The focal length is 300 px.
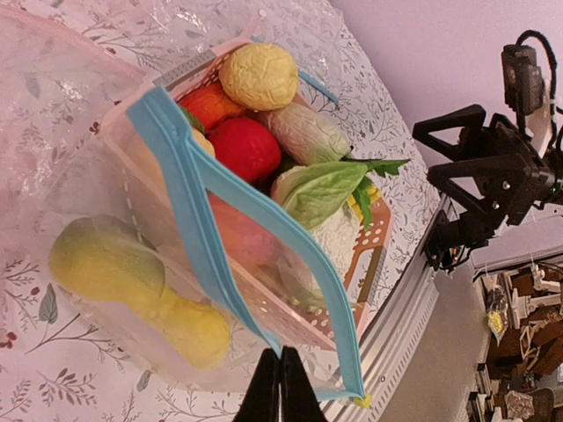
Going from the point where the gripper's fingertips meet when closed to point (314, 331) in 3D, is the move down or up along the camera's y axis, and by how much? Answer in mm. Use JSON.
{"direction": "down", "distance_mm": 53}

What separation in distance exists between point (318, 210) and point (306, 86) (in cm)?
34.0

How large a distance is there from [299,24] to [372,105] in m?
0.243

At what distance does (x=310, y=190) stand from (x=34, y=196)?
0.232m

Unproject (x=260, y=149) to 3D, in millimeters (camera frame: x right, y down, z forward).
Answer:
(-17, -54, 276)

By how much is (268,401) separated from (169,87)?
9.21 inches

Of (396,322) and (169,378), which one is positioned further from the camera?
(396,322)

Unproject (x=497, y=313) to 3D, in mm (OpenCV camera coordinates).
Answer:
(738, 359, 784)

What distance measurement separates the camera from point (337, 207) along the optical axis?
219mm

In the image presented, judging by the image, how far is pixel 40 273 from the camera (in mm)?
185

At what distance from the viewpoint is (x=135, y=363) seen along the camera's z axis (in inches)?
8.38

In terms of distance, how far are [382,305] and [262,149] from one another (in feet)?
1.067

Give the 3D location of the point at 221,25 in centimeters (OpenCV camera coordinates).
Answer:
(-8.9, -28.1, 40.0)

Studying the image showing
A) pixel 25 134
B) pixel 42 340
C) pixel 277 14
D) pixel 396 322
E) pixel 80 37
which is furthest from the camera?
pixel 277 14

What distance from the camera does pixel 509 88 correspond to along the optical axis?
0.182 metres

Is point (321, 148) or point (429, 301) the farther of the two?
point (429, 301)

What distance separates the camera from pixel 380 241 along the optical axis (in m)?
0.352

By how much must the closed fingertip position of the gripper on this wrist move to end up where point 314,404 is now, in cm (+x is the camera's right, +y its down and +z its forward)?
(0.8, -0.4, -3.2)

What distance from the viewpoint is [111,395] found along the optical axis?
0.622 ft

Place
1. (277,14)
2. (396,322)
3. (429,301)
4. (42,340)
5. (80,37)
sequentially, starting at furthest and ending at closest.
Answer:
(429,301)
(277,14)
(396,322)
(80,37)
(42,340)

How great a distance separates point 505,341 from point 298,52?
3932 mm

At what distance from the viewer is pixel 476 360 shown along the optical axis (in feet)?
2.224

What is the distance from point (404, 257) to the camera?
20.78 inches

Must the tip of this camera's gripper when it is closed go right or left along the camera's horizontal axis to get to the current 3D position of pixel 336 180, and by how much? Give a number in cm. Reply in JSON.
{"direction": "right", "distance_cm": 4.2}

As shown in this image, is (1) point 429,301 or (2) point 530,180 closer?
(2) point 530,180

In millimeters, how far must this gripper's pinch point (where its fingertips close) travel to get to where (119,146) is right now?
169

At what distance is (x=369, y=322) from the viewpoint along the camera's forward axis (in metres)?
0.414
